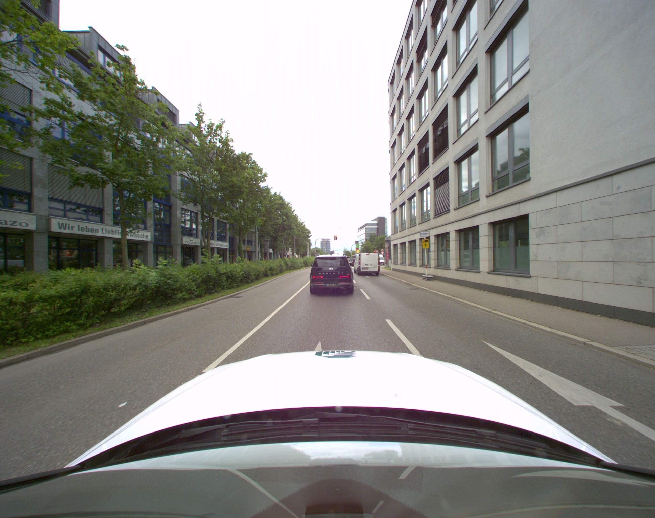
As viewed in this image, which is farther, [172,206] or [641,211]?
[172,206]

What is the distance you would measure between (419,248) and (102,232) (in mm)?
21496

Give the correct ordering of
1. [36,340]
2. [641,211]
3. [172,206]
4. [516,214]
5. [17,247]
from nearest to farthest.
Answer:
[36,340] → [641,211] → [516,214] → [17,247] → [172,206]

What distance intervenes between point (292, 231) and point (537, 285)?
47490 millimetres

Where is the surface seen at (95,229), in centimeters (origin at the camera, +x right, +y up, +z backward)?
(-1491, 172, -1547)

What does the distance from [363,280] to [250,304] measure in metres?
9.48

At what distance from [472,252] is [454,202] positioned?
286 centimetres

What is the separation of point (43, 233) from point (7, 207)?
1690 mm

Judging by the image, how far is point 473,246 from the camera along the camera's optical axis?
13181 millimetres

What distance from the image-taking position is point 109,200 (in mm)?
16521

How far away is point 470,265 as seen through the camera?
11812 millimetres

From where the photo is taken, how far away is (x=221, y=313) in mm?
7452

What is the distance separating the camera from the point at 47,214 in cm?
1296

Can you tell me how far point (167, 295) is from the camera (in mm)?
8506

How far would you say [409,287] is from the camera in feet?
42.1

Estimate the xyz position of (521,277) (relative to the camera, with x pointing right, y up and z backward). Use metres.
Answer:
(6.41, -0.67, -8.28)

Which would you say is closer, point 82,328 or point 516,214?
point 82,328

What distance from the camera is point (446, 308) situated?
731 cm

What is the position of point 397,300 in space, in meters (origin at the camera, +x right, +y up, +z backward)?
(2.35, -1.52, -8.79)

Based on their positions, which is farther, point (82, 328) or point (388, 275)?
point (388, 275)

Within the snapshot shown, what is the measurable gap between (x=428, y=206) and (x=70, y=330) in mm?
17686

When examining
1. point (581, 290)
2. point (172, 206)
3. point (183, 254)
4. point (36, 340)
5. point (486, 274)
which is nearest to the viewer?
point (36, 340)

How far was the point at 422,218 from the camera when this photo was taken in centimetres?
1814
